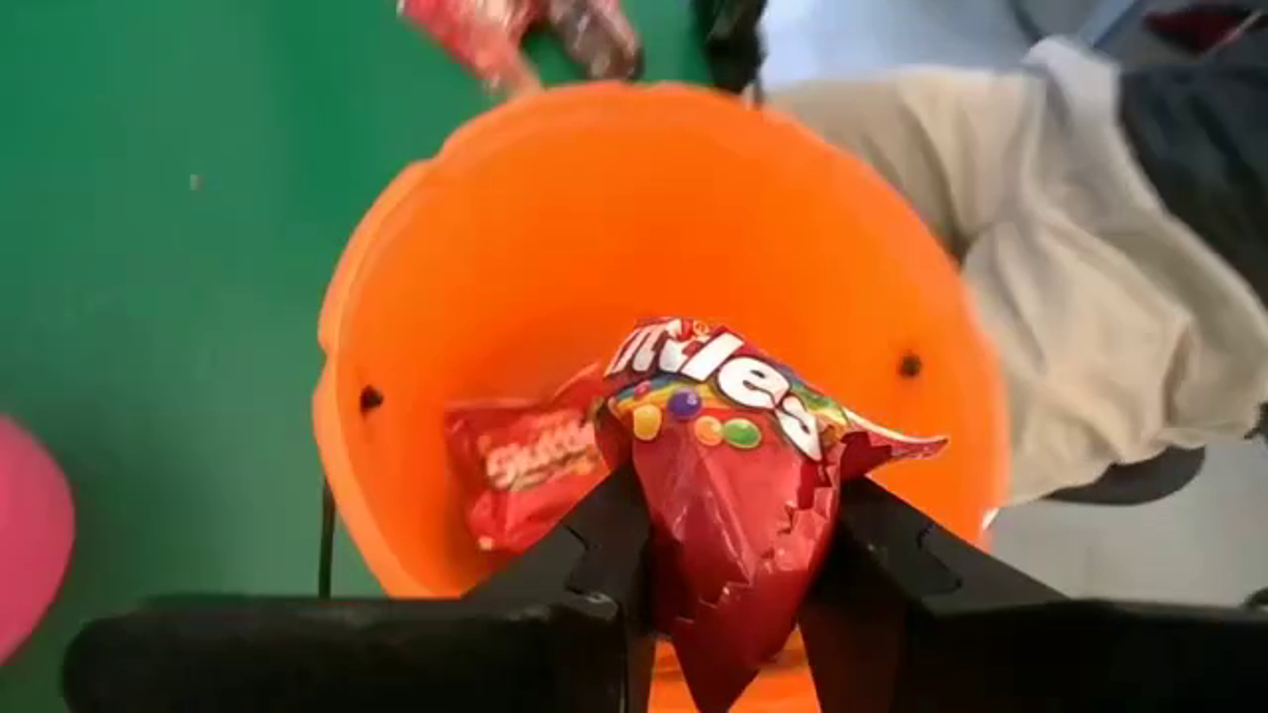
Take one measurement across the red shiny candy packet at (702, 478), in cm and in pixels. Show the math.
Physical size ≈ 3.6 cm
Edges: (608, 403), (816, 569)
Size in the image = √((816 - 608)² + (569 - 403)²) = 266 px
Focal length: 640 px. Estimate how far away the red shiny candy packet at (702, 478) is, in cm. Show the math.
Depth = focal length · physical size / size in the image = 640 · 3.6 / 266 = 8.7 cm
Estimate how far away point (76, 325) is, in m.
0.256
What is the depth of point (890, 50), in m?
1.890
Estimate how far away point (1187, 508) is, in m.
1.169
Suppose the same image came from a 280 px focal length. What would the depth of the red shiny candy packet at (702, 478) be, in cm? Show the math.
Depth = focal length · physical size / size in the image = 280 · 3.6 / 266 = 3.8 cm
